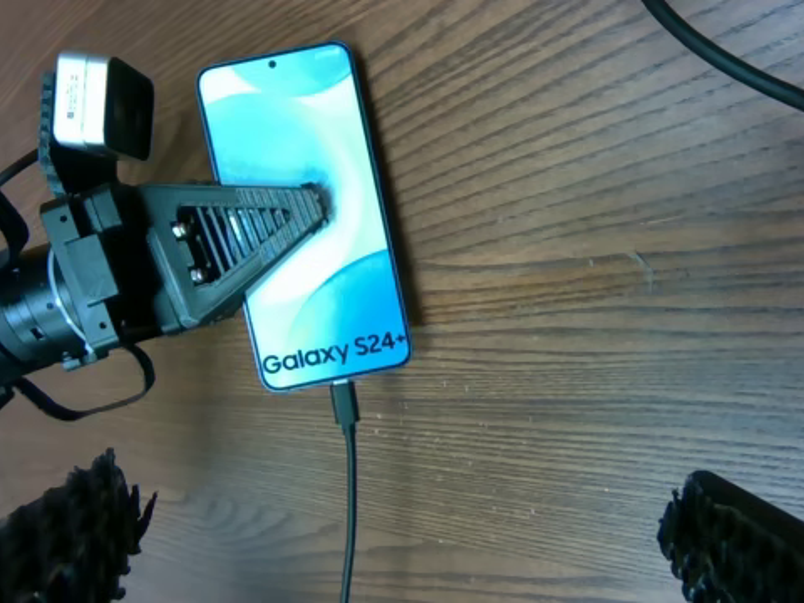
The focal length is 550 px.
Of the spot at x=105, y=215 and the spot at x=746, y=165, the spot at x=746, y=165 is lower.
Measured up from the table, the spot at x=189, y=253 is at eighty-six millimetres.
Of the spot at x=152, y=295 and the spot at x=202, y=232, the spot at x=152, y=295 is higher.
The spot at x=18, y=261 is one hundred twenty-seven millimetres above the table.
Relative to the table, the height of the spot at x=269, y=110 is twenty-nine millimetres.
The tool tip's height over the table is one hundred fifty-eight millimetres.
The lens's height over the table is two hundred twenty-six millimetres.
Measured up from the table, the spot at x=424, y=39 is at zero millimetres.
